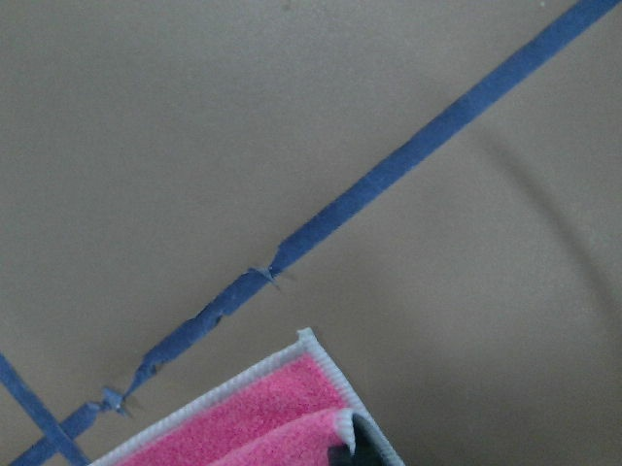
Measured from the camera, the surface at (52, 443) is 20.5 centimetres away.
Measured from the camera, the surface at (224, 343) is 19.2 centimetres away.
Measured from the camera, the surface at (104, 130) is 19.0 centimetres away.
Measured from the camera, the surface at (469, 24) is 17.1 centimetres away.
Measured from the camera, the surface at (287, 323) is 18.8 centimetres away.
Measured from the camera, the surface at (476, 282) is 17.9 centimetres away.
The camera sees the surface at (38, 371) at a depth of 20.3 centimetres.
